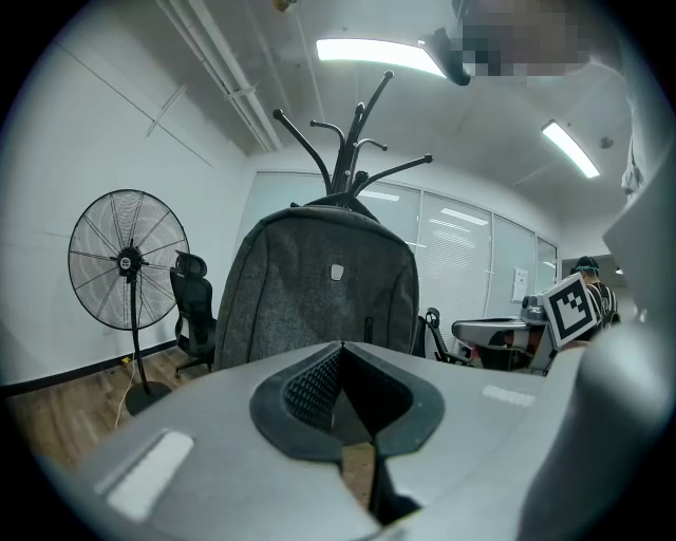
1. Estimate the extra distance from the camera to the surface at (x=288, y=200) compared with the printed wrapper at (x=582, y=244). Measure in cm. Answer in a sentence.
I can't answer that: there isn't a printed wrapper in the photo.
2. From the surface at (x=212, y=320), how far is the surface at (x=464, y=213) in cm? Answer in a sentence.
It's about 266 cm.
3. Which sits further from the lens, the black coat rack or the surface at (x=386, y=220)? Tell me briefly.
Probably the surface at (x=386, y=220).
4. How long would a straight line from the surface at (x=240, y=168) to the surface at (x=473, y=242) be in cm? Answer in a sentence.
It comes to 300 cm.
